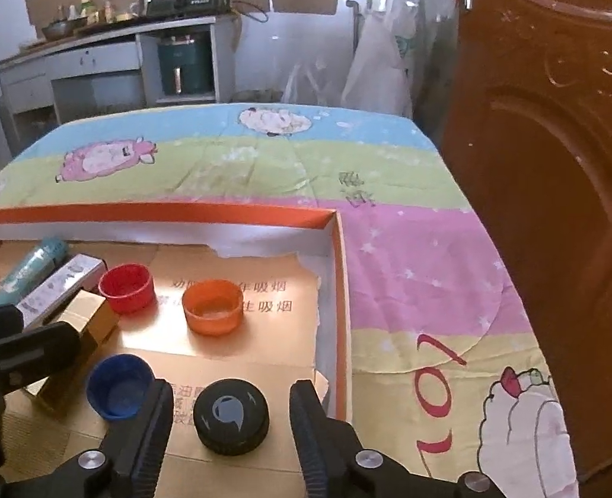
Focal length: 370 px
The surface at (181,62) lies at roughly 55.5 in from the camera.
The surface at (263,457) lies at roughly 4.9 in from the camera.
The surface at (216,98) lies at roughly 57.3 in from the camera.
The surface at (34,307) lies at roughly 6.0 in from the camera.
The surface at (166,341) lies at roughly 6.4 in from the camera.
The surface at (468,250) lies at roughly 9.9 in from the camera.
